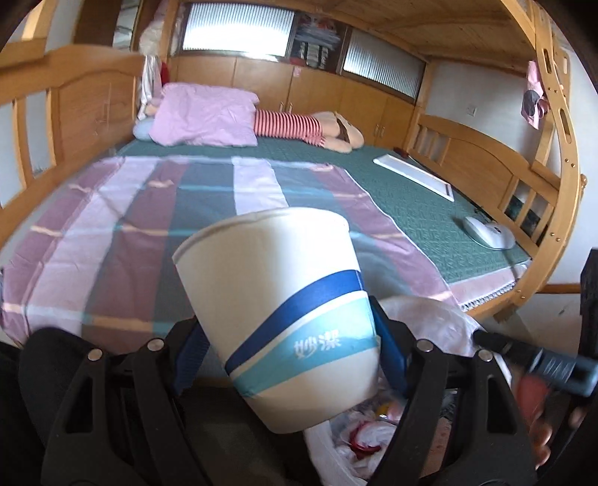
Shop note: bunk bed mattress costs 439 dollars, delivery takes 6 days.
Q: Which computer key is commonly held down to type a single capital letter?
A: The Shift key is held down to type a capital letter.
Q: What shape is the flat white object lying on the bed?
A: It is rectangular.
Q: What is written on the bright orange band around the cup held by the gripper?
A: The band is blue, with white Chinese characters.
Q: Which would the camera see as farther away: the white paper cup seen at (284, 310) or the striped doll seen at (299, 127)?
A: the striped doll
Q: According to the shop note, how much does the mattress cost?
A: The mattress costs 439 dollars.
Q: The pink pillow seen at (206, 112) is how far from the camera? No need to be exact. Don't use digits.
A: eighty-eight centimetres
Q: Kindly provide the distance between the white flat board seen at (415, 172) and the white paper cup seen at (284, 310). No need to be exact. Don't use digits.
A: one hundred forty-six centimetres
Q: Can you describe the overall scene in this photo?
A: A black gripper holds a paper cup above a bin with a plastic liner, next to a wooden bunk bed. On the bed are a plaid cover, a pillow, a striped soft figure and a flat white object. Wooden cupboards line the back of the bed.
